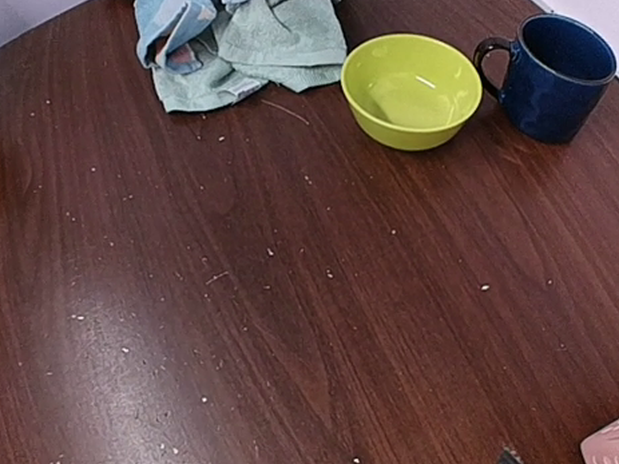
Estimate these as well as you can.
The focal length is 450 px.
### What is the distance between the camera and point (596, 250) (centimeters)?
About 31.3 centimeters.

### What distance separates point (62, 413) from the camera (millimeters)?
I'd say 289 millimeters.

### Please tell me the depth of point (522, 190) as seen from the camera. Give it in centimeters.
It's 34.4 centimeters away.

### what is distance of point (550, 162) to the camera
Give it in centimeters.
Roughly 35.5 centimeters.

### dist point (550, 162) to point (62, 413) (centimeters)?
44.9 centimeters or so.

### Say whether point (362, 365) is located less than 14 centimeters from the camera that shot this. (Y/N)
N

